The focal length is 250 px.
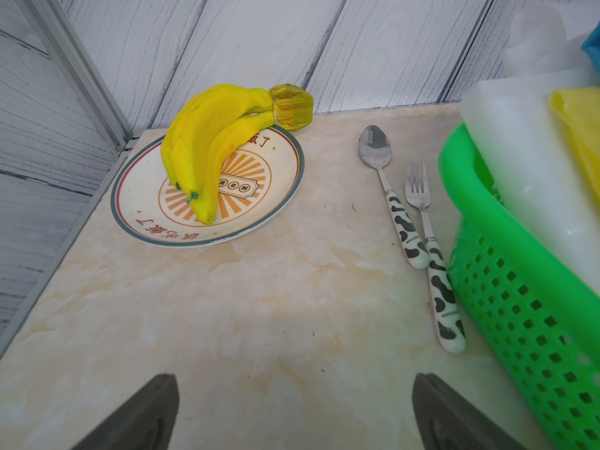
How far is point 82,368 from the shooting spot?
16.1 cm

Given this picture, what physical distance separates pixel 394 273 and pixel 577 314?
0.376ft

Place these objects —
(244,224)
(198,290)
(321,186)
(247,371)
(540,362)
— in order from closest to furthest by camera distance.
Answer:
1. (540,362)
2. (247,371)
3. (198,290)
4. (244,224)
5. (321,186)

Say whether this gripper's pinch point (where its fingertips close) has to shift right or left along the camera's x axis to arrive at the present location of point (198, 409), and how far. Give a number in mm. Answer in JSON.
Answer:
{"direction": "left", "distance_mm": 57}

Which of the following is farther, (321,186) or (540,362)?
(321,186)

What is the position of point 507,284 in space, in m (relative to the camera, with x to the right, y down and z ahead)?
(0.104, 0.028, 0.131)

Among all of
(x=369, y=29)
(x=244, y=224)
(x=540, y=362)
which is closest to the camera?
(x=540, y=362)

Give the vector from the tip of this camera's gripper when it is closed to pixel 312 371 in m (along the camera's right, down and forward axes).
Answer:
(0.012, 0.032, 0.065)

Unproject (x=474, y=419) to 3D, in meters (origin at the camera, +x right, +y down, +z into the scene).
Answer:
(0.047, 0.049, 0.068)

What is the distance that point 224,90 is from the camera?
25.9 centimetres

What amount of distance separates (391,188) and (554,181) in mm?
136

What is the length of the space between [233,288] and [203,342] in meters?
0.042

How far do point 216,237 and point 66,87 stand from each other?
303mm

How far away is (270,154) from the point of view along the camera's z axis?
0.291 meters

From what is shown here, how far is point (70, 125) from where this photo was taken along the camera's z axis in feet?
1.032

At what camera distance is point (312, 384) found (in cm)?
15.2

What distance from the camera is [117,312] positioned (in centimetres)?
18.6

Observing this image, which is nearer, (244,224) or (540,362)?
(540,362)

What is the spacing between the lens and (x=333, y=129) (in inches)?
13.47

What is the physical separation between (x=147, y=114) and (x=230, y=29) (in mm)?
168

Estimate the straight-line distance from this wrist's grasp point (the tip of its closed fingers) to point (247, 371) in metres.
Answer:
0.080

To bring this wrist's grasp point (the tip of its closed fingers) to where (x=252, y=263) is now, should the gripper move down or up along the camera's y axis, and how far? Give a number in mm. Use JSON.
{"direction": "up", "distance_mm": 24}

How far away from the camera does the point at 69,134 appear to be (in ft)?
1.027

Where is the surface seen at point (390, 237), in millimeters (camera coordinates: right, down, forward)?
(78, 11, 224)

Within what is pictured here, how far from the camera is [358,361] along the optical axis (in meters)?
0.161

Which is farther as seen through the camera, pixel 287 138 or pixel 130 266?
pixel 287 138

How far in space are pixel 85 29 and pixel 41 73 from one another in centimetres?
7.3
